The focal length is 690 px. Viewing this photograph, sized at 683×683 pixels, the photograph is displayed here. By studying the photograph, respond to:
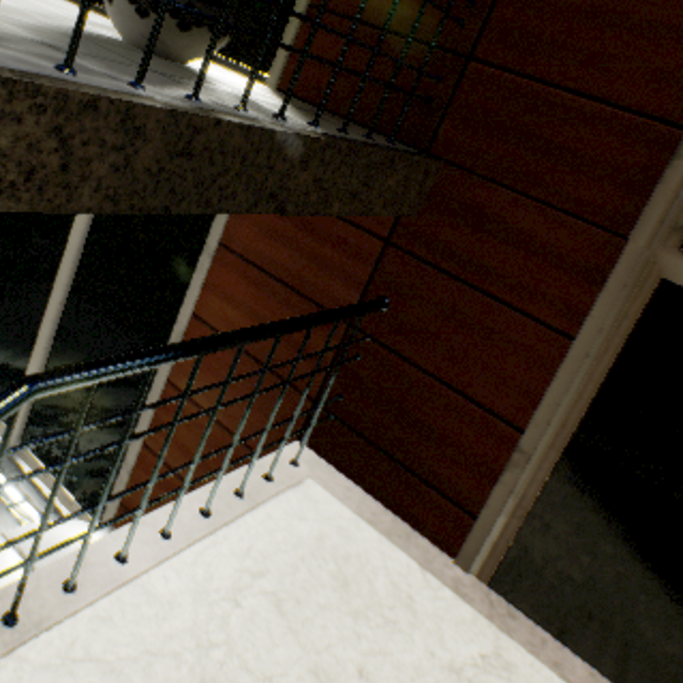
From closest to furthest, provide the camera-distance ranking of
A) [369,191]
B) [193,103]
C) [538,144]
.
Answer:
[193,103], [369,191], [538,144]

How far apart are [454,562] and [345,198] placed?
6.41 feet

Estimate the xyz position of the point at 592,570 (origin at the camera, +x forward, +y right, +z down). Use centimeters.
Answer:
(364, 110, 100)

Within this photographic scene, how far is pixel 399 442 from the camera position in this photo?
3788 millimetres

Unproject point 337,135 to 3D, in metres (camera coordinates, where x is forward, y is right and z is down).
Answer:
(2.63, -0.02, -0.82)

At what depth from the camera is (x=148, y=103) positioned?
1.58 metres

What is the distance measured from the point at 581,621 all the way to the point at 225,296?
239 centimetres

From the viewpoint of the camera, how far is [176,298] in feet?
15.0

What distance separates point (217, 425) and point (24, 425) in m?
2.17

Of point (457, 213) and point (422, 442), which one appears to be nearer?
point (457, 213)

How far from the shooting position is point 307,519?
11.4 ft

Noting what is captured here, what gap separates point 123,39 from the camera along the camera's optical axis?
2.94m

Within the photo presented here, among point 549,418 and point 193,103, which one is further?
point 549,418

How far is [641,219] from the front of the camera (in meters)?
3.08

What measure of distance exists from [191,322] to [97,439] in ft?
4.81

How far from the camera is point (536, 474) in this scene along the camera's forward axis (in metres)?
3.66

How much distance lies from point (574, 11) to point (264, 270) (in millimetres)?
2066

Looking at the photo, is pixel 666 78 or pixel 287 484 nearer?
pixel 666 78

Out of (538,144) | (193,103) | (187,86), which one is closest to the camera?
(193,103)

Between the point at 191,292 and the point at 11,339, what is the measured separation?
221cm

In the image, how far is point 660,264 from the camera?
10.7ft

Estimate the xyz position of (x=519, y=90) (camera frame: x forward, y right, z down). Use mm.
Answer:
(3210, 817, -1183)

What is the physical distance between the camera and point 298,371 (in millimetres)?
4004
